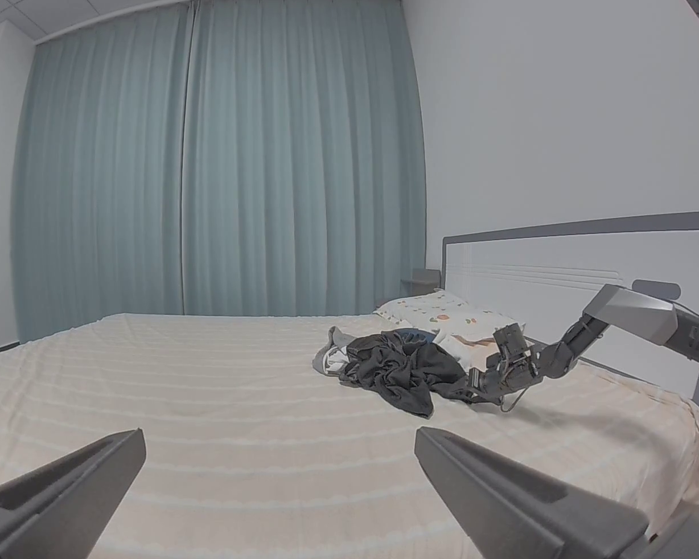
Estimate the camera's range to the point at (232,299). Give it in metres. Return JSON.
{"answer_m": 1.87}
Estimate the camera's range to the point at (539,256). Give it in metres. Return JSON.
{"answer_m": 1.08}
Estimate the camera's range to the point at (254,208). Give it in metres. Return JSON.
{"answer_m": 1.86}
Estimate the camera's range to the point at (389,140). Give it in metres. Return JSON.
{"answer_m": 2.04}
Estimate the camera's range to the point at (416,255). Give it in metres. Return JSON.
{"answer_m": 2.14}
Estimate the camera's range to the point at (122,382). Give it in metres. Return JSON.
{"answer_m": 0.59}
